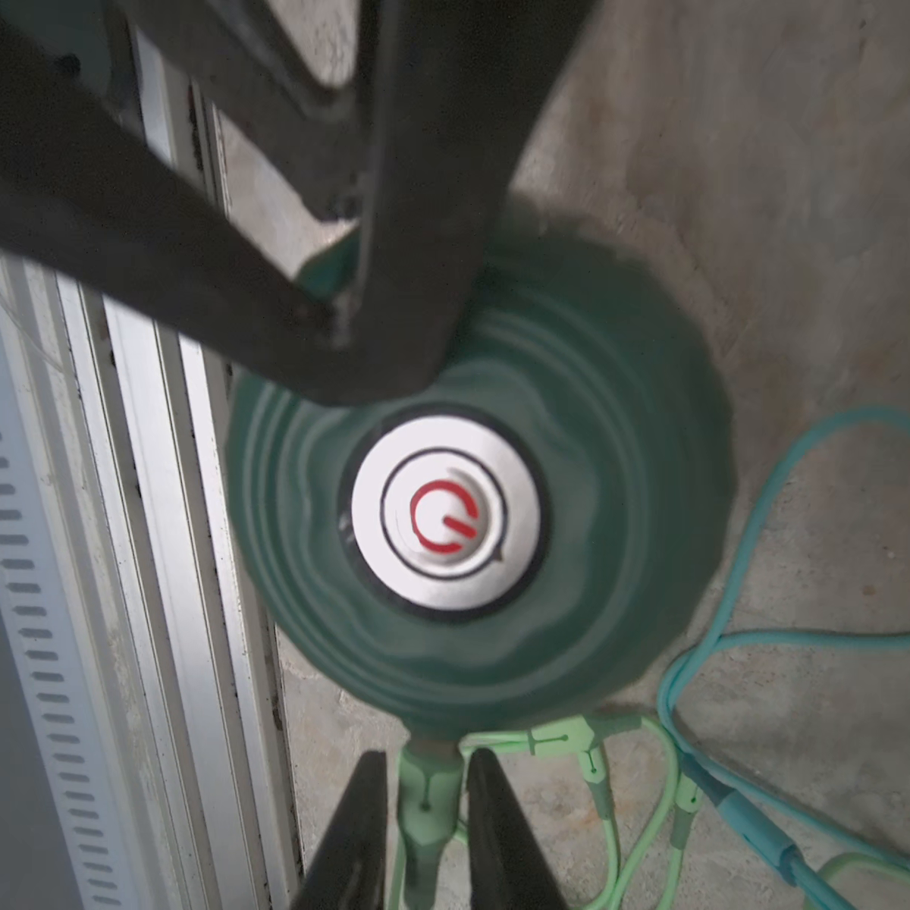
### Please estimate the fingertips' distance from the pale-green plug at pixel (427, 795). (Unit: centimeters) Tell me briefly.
The distance from the fingertips to the pale-green plug at pixel (427, 795) is 1.4 centimeters.

